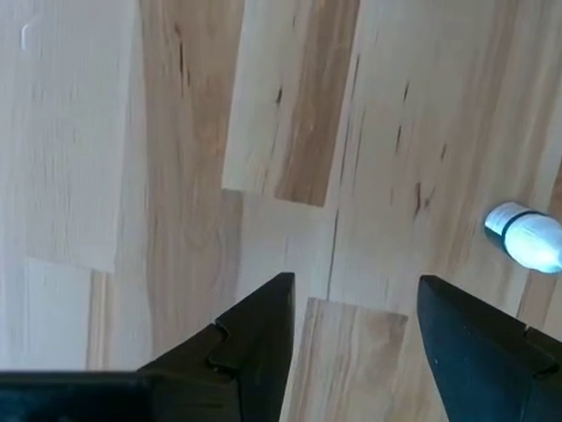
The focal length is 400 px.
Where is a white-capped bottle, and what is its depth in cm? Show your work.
Location: (530, 235)
Endpoints: (519, 263), (544, 214)
Span in pixels = √((544 - 519)² + (263 - 214)²) = 55 px
True span ≈ 1.8 cm
Depth = focal length × true span / span in pixels = 400 × 1.8 / 55 = 13.1 cm
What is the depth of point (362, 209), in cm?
16.7
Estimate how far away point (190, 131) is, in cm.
16.7
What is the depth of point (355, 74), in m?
0.157
